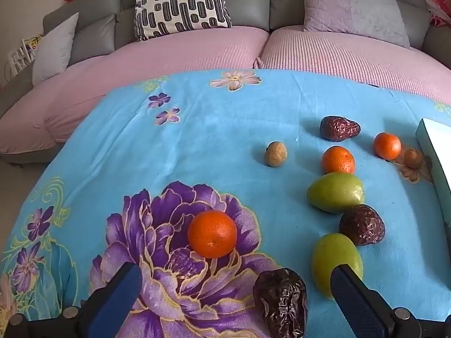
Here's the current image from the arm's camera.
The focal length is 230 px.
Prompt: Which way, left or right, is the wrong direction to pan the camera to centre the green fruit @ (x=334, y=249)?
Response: left

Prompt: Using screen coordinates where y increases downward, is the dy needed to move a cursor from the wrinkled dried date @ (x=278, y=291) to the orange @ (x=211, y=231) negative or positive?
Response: negative

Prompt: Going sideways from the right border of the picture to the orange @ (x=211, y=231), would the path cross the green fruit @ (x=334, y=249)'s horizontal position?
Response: yes

